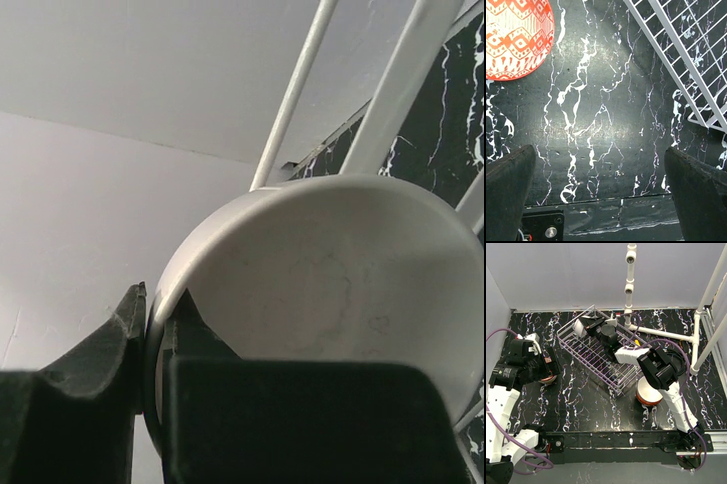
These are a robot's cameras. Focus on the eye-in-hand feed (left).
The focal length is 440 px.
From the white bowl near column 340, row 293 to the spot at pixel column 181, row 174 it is 50 cm.
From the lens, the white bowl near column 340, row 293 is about 17 cm away.
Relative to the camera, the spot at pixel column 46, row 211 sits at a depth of 58 cm.
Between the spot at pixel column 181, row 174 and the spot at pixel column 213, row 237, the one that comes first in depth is the spot at pixel column 213, row 237.
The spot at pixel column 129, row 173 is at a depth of 62 cm.
